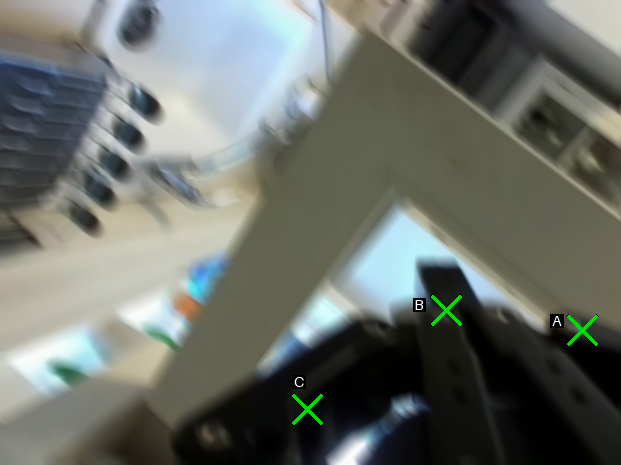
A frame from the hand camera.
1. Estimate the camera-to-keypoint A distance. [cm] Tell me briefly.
It's about 11.1 centimeters away.
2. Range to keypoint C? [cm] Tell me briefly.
Its depth is about 9.7 centimeters.
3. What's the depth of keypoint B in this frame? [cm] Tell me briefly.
About 12.6 centimeters.
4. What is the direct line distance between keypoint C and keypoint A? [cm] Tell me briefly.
Roughly 7.0 centimeters.
